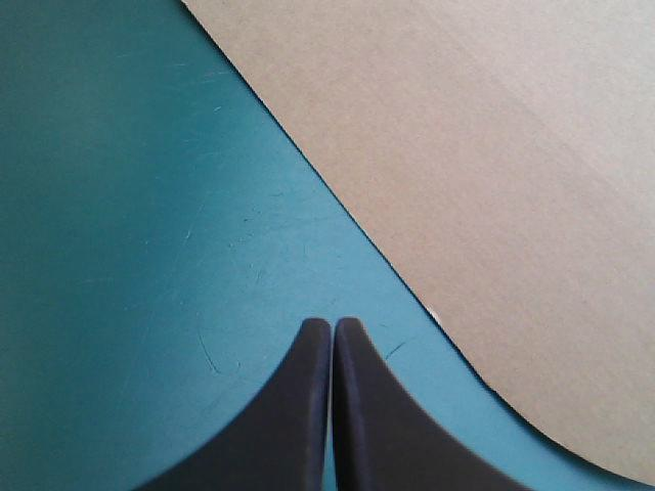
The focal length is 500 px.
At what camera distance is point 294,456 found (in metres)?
0.066

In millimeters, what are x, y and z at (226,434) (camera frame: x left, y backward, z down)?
(14, -72, 30)

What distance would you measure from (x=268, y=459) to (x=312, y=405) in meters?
0.017

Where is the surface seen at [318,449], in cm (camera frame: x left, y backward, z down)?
(0.1, -7.0, 3.2)

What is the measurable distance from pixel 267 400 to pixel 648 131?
0.281 meters

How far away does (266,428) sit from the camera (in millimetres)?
74

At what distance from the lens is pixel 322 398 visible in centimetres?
8.7

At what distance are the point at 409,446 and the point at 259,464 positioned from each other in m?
0.021

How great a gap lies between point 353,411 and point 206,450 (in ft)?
0.078

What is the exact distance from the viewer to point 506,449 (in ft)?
0.665

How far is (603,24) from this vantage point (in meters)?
0.315

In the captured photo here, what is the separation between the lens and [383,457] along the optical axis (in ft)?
0.218

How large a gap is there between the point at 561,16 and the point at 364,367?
303 millimetres

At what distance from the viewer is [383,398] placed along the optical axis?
0.084 metres

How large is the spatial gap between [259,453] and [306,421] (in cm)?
1.1

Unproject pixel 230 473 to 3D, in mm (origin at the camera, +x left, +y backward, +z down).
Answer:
(12, -62, 30)

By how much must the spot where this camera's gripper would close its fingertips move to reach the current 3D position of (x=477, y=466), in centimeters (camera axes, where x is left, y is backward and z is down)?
(-1.8, 5.7, -0.1)

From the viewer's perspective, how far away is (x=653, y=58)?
0.303m

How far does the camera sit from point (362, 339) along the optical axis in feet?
0.348
